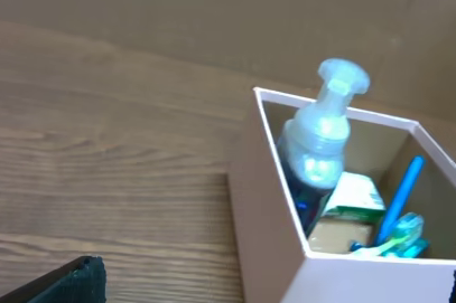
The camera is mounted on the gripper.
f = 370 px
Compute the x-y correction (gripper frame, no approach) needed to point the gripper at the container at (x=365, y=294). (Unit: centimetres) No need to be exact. Move the gripper 5 cm to the right and 10 cm down.
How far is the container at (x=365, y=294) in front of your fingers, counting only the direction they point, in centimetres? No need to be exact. Estimated 9 cm.
